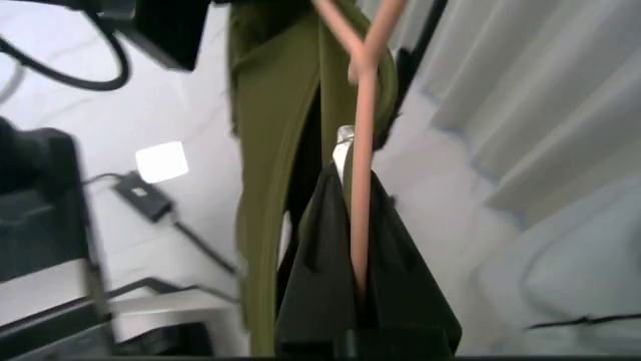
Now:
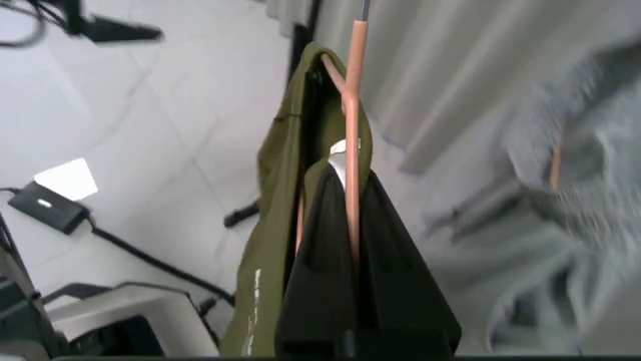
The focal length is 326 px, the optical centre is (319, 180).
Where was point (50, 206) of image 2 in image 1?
[145, 194]
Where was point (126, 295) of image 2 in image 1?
[193, 298]
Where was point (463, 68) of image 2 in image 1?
[592, 103]
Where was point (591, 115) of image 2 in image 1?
out of view
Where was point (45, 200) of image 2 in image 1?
[143, 188]
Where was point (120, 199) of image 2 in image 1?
[201, 196]
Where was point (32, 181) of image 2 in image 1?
[135, 168]
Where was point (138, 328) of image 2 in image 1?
[199, 334]
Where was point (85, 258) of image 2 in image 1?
[165, 248]
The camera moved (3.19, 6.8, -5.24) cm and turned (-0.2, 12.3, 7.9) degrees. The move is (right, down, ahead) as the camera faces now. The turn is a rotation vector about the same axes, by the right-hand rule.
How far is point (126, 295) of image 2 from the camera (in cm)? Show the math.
Match in image 1: (193, 298)
Lens distortion: small
Corrected for the turn = (193, 298) rotated by (0.2, -12.3, -7.9) degrees = (125, 333)
Disparity in y = 333 - 295 = 38 px
Pixels from centre = 333 - 180 = 153 px
Depth = (focal length * move down - pixels from centre * move ahead) / disparity = (326 * 6.8 - 153 * (-5.24)) / 38 = (2216.8 - (-801.72)) / 38 = 3018.52 / 38 = 79.4 cm
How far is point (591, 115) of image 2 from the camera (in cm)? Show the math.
Match in image 1: out of view, so can't triangulate
Estimated depth: about 32.9 cm
